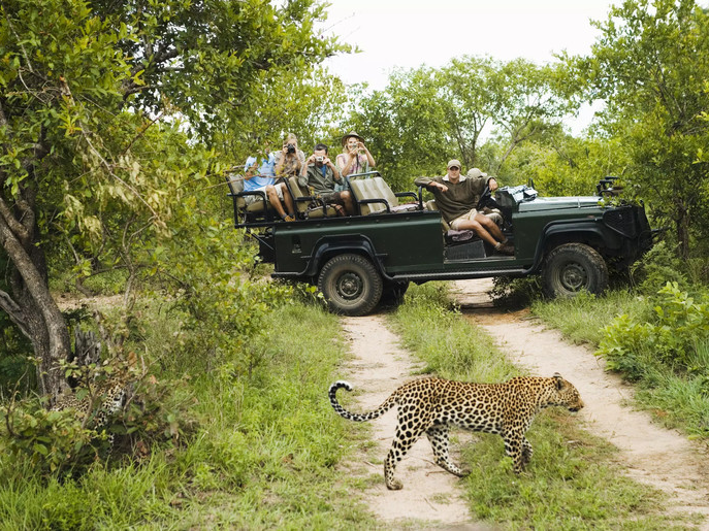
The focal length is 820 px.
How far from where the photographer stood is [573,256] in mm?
11166

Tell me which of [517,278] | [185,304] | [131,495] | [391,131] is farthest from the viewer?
[391,131]

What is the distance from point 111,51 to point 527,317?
695cm

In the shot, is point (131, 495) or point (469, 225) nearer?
point (131, 495)

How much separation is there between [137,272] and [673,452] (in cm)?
427

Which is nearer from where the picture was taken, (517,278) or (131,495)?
(131,495)

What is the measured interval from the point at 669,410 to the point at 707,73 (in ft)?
18.6

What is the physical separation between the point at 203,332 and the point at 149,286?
64cm

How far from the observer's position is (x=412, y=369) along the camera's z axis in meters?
8.52

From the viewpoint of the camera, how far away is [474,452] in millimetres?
6021

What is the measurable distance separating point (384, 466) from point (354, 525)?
647 mm

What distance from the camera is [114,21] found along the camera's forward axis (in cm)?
745

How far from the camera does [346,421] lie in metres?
6.88

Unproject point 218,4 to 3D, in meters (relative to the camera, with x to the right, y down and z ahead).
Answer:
(-1.28, -2.44, 7.71)

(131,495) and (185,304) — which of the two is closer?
(131,495)

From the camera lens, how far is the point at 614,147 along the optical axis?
1501 cm

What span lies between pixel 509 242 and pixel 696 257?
253 centimetres

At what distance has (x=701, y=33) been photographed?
10.8 m

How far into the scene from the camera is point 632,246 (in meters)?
11.2

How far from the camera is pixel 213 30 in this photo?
25.9 ft

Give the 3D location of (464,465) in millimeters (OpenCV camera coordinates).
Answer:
(790, 1433, 5869)

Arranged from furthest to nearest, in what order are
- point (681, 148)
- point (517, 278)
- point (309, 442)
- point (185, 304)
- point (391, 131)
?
point (391, 131), point (517, 278), point (681, 148), point (185, 304), point (309, 442)

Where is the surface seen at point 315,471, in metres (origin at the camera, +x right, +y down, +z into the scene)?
(-0.27, 1.43, 5.71)
